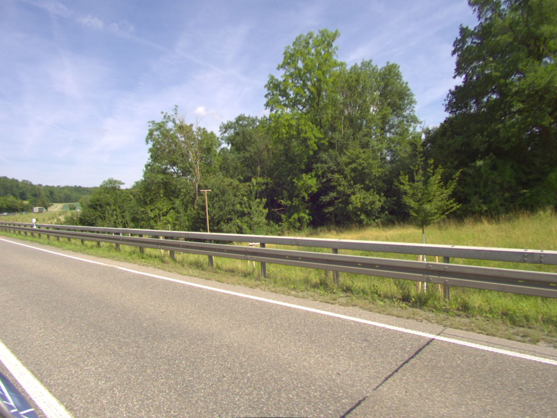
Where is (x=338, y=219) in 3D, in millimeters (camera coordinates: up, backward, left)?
(-983, -34884, -6051)

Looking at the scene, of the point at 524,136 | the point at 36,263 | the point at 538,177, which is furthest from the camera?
the point at 538,177

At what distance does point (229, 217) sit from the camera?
39557 mm

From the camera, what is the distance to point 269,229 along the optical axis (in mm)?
39170

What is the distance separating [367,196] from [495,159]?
10.2m

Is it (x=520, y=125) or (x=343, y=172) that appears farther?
(x=343, y=172)

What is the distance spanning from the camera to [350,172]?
32621 millimetres

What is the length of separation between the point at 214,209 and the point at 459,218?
78.4 feet

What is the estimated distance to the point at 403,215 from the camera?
32.2 m

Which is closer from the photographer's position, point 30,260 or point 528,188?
point 30,260

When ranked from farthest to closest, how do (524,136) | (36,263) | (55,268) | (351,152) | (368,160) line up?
1. (351,152)
2. (368,160)
3. (524,136)
4. (36,263)
5. (55,268)

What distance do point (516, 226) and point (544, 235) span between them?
3492 mm

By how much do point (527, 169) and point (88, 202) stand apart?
263 feet

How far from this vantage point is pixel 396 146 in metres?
45.0

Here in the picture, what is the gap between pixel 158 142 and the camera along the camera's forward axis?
48221mm

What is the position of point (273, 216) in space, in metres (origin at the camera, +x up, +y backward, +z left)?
(-0.98, -46.70, 0.66)

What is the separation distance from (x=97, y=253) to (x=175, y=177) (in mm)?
32938

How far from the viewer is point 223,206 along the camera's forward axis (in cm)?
3863

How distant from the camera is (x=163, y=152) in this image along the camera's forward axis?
48400mm

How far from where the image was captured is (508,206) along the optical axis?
87.9 feet

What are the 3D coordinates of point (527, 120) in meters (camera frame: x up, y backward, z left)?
(5.87, -23.94, -16.99)

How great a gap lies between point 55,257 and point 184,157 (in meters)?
32.8

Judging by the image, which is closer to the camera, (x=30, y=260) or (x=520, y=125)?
(x=30, y=260)
